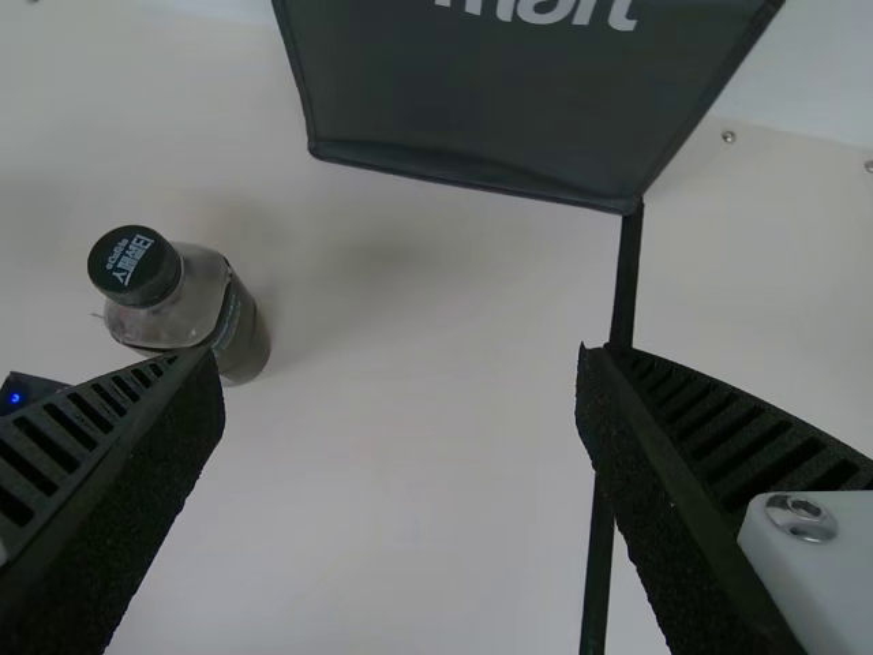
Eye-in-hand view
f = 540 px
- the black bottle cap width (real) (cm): 4.2
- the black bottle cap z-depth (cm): 26.2
